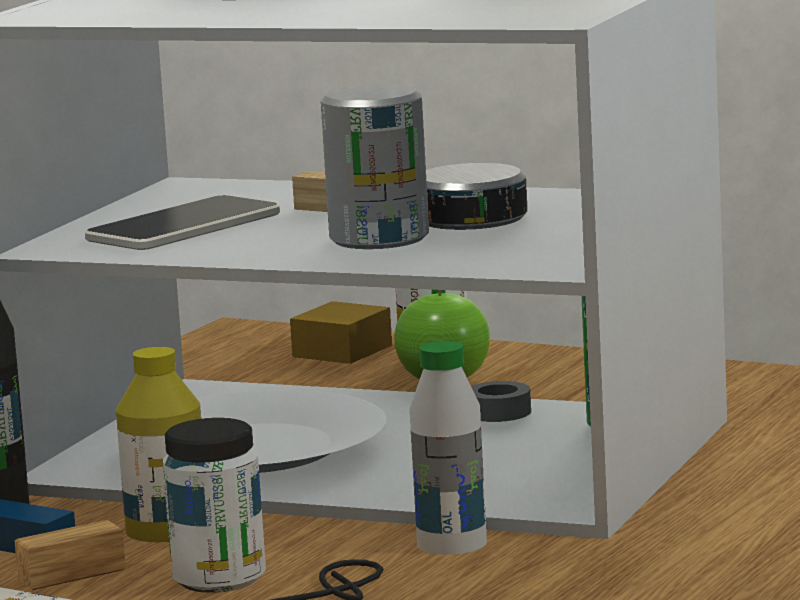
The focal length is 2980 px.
[request] Is the block seen at (70,554) out past 4.6 metres from the camera? (Y/N)
[reply] N.
[request] Is the phone seen at (181,222) out past 5 metres from the camera? (Y/N)
[reply] N.
[request] Is the can seen at (375,166) out past 1 metre from the camera? (Y/N)
[reply] Y.
[request] Is pixel (618,562) out past 2.8 metres from the camera? (Y/N)
[reply] N.
[request] Is pixel (207,293) out past 10 metres from the camera? (Y/N)
[reply] N.
[request] Is pixel (635,491) out past 1.4 metres from the camera? (Y/N)
[reply] Y.
[request] Pixel (686,17) — depth, in metres? Digits only.
[reply] 2.19
[request] Give the 3D distance separating the phone seen at (181,222) and the can seen at (375,166). (Unit: metres) Digits only.
[reply] 0.19
